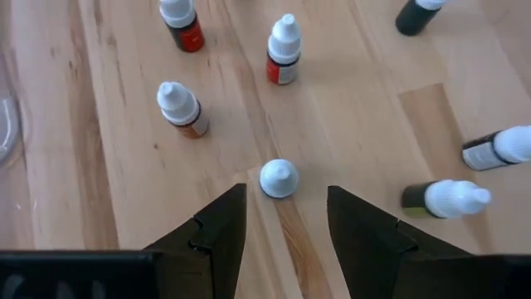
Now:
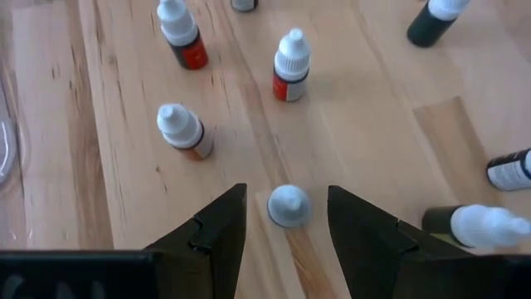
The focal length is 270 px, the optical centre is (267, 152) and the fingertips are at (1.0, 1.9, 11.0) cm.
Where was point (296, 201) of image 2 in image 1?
[287, 172]
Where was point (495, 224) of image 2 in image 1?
[462, 195]
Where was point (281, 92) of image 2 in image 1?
[274, 75]
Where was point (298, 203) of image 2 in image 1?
[288, 174]
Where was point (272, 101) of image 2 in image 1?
[265, 84]
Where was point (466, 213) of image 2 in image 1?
[439, 187]
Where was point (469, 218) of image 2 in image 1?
[440, 190]
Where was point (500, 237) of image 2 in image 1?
[467, 207]
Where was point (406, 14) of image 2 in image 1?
[395, 3]
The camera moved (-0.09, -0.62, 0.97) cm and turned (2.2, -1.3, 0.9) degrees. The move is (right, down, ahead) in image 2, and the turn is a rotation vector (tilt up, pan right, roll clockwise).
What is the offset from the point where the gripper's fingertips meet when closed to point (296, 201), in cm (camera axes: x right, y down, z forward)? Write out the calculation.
Same point in image 1: (287, 172)
Lens distortion: small
Corrected for the turn = (287, 172) rotated by (-2.2, 1.3, -0.9) degrees = (294, 182)
Disparity in y = 182 − 201 = -19 px
Pixels from centre = 182 − 152 = 30 px
Depth = (focal length × move down − pixels from centre × move ahead) ÷ disparity = (270 × (-0.62) − 30 × 0.97) ÷ (-19) = (-167.4 − 29.1) ÷ (-19) = -196.5 ÷ (-19) = 10.3 cm
Right of the camera = (x − centre x) × depth ÷ focal length = (296 − 267) × 10.3 ÷ 270 = 1.1 cm
Down from the camera = (y − centre y) × depth ÷ focal length = (201 − 152) × 10.3 ÷ 270 = 1.9 cm
Offset = (right, down, depth) − fingertips = (1.1, 1.9, 10.3) − (1.0, 1.9, 11.0) = (0.1, 0.0, -0.7) cm
Between the fingers? yes
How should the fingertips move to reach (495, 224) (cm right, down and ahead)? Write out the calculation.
Same point in image 1: (462, 195)
Lens distortion: small
Corrected for the turn = (462, 195) rotated by (-2.2, 1.3, -0.9) degrees = (474, 203)
Disparity in x = 474 − 495 = -21 px
Pixels from centre = 474 − 267 = 207 px
Depth = (focal length × move right − pixels from centre × move ahead) ÷ disparity = (270 × (-0.09) − 207 × 0.97) ÷ (-21) = (-24.3 − 200.79) ÷ (-21) = -225.09 ÷ (-21) = 10.7 cm
Right of the camera ≈ 9.2 cm
Down from the camera ≈ 2.9 cm
Offset = (right, down, depth) − fingertips = (9.2, 2.9, 10.7) − (1.0, 1.9, 11.0) = (8.2, 1.0, -0.3) cm
Between the fingers? no
